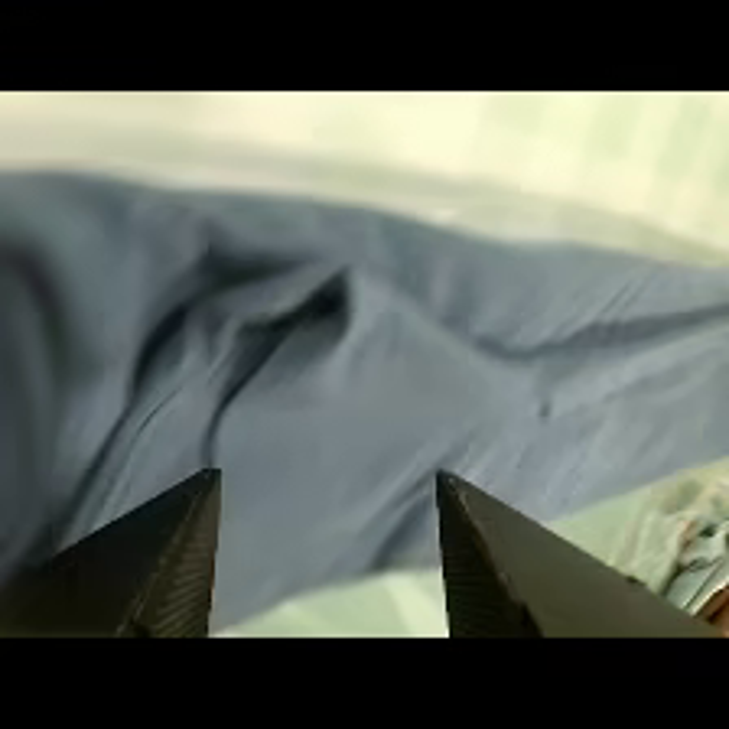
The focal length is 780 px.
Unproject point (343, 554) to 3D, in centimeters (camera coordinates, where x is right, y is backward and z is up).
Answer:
(0.2, -35.2, -8.0)

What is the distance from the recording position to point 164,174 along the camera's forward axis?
0.209 m

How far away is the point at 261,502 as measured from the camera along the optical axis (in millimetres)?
297

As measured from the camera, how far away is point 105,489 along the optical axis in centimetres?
24.3

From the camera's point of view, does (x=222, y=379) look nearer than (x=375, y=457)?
Yes

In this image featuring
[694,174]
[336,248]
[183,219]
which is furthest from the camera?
[694,174]

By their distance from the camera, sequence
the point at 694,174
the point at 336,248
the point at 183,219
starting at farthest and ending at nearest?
the point at 694,174 > the point at 336,248 > the point at 183,219

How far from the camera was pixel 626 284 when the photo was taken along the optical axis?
0.422 metres

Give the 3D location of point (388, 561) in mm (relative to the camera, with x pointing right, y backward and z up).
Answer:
(24, -382, -90)

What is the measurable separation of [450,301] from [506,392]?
8.1 centimetres

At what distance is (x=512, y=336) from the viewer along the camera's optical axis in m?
0.367

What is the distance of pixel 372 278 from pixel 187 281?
80 millimetres

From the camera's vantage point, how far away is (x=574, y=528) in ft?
1.705

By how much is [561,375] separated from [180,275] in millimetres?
253

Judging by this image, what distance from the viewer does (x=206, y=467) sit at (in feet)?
0.879

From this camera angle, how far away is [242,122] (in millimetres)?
219

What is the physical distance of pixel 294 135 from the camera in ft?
0.765

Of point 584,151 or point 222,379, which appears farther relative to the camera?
point 584,151

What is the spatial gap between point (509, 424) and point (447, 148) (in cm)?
16.6

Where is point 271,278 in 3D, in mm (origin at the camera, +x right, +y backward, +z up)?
(-22, -252, 32)

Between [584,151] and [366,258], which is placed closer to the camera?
[366,258]

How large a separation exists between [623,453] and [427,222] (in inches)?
11.75

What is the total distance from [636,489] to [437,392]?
0.947 feet
